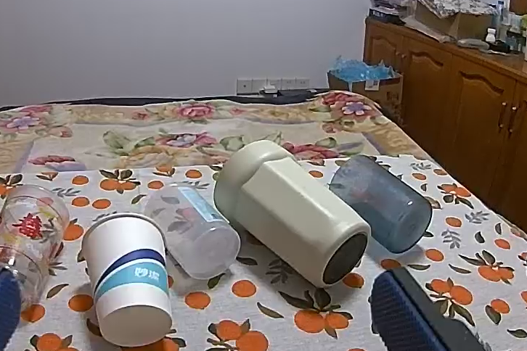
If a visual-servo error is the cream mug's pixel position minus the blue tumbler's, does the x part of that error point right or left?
left

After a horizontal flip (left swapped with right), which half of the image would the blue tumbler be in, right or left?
left

